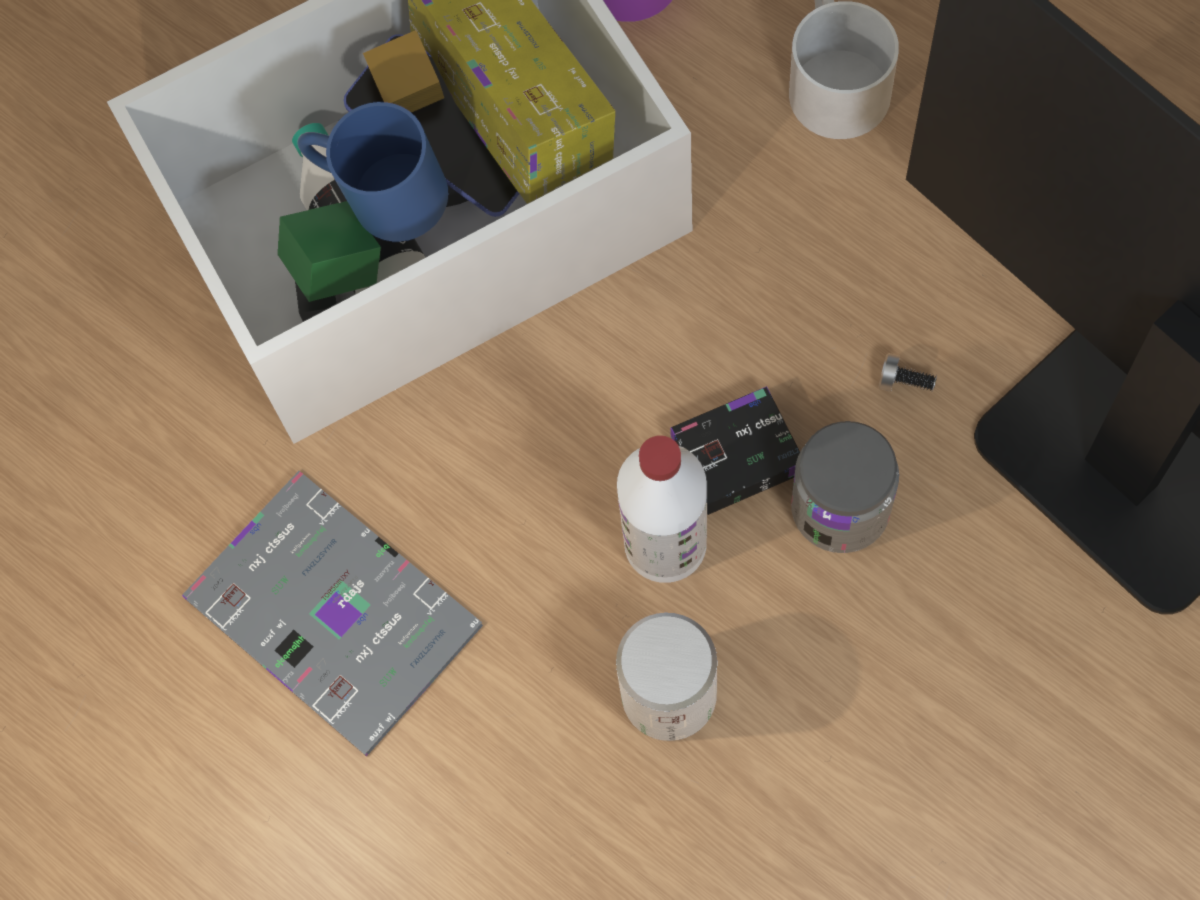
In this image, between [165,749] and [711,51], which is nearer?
[165,749]

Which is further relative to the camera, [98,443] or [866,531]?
[98,443]

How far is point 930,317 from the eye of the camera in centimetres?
169.7

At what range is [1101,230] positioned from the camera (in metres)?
1.41

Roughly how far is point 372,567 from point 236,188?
1.215 ft

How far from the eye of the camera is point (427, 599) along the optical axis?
5.330 ft

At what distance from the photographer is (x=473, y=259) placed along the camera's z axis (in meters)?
1.57

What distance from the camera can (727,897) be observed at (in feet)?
5.06

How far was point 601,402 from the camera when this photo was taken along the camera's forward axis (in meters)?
1.69

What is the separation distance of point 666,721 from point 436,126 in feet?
1.70

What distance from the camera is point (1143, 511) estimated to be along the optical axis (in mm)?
1620

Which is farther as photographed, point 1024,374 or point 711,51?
point 711,51

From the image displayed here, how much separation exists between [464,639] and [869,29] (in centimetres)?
62.1

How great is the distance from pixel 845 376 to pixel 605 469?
0.21 metres

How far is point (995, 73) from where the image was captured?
137.2 centimetres

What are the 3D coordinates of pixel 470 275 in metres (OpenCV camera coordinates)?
(-0.101, -0.136, 1.590)

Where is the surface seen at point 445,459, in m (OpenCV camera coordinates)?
(-0.126, 0.008, 1.675)
